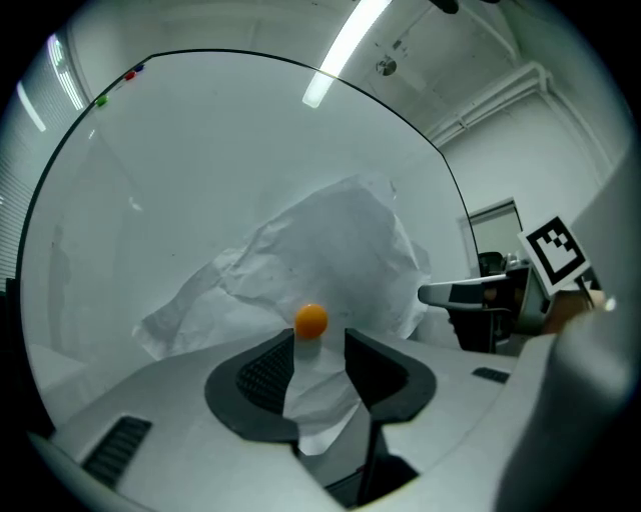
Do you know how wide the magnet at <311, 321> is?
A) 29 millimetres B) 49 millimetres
A

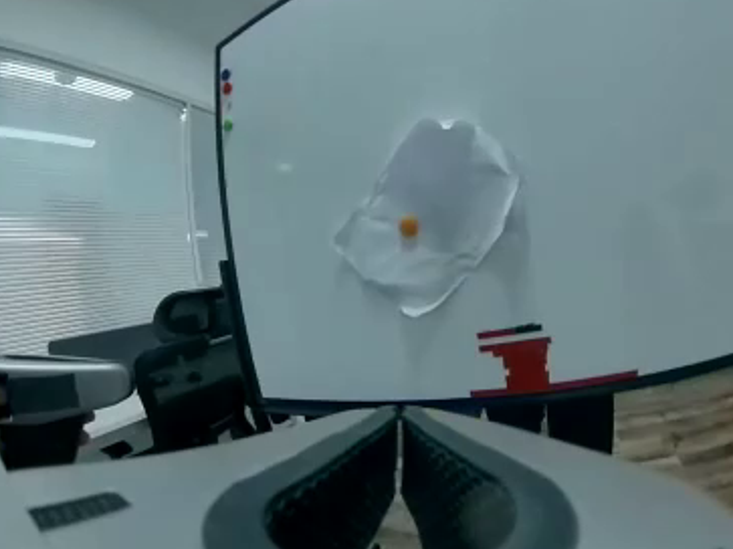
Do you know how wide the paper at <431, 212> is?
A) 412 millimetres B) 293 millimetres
B

